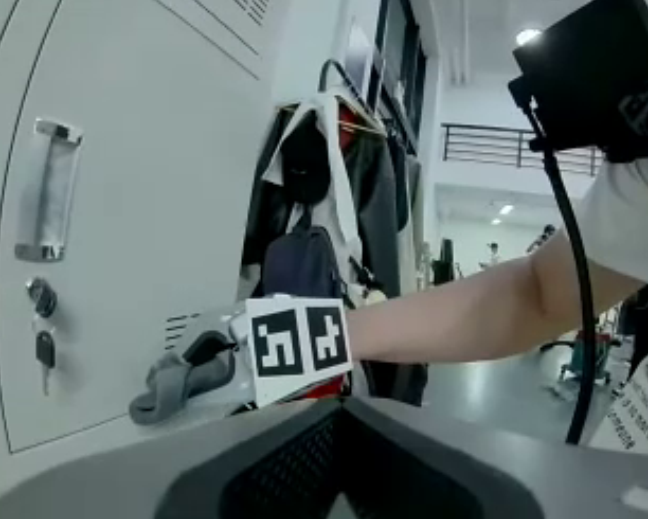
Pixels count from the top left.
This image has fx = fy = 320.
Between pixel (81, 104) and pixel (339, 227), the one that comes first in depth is pixel (81, 104).
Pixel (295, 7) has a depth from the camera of 107cm.
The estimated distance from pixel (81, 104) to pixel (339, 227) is 79cm.
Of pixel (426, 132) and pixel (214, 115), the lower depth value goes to pixel (214, 115).
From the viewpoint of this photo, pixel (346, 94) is 113cm away.
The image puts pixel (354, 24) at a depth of 152cm.
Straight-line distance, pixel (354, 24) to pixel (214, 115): 167cm.
